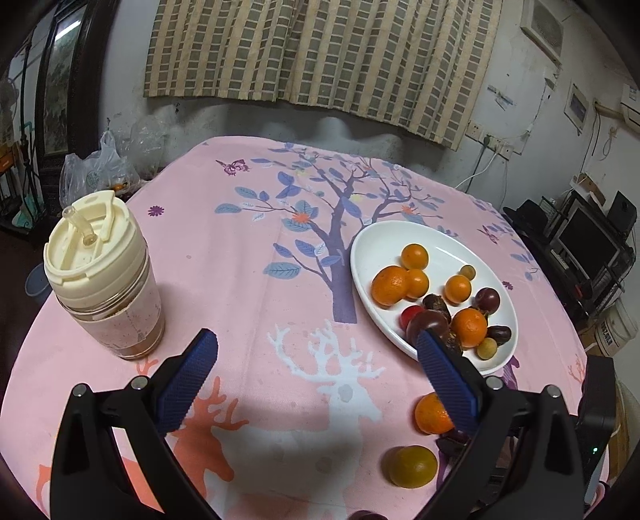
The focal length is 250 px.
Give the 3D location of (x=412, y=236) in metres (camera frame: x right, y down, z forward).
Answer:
(0.149, -0.043, 0.364)

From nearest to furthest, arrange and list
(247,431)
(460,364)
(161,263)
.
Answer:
(460,364), (247,431), (161,263)

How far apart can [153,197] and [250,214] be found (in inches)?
6.44

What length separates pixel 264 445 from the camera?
0.142 meters

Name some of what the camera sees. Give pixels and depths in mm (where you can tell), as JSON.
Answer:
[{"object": "plastic bag", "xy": [100, 168]}, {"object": "plate", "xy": [384, 236], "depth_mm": 342}, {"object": "cream lid", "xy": [100, 276]}]

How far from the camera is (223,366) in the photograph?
0.180m

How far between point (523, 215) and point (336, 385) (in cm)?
136.3

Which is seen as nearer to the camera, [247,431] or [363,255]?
[247,431]

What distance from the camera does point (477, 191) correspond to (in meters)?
1.089

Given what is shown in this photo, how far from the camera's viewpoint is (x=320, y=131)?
95.5 cm

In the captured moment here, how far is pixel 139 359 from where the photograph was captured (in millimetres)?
162

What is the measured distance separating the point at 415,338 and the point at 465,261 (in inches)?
9.18

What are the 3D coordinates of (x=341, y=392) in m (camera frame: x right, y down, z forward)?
(0.021, 0.109, 0.189)

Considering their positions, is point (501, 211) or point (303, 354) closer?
point (303, 354)

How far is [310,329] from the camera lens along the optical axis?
9.01 inches

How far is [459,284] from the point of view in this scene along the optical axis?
0.896ft

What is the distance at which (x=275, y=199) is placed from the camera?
381 millimetres

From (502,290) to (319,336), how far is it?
29.0 cm
